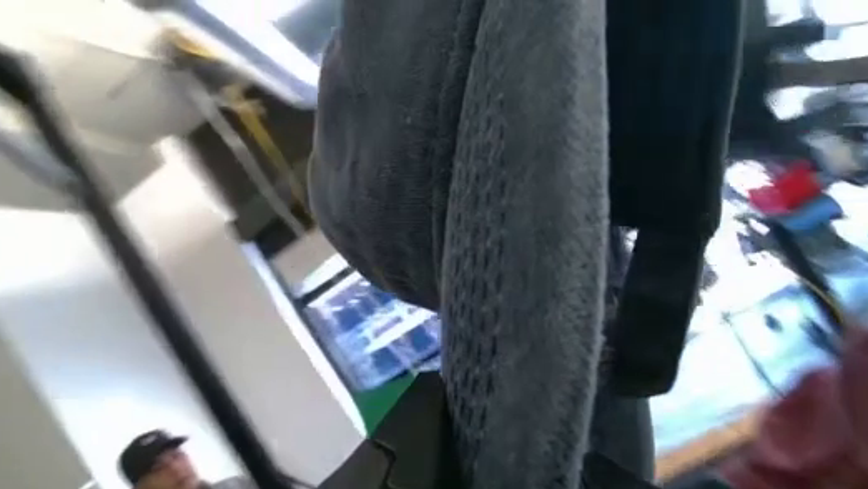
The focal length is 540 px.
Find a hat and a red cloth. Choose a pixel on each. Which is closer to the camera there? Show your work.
Hat: at (155, 441), depth ~ 161.2 cm
Red cloth: at (838, 446), depth ~ 53.7 cm
Comparison: 53.7 < 161.2
Closer to the camera: red cloth
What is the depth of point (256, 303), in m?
3.67
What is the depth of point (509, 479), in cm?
7.2
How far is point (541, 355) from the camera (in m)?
0.07
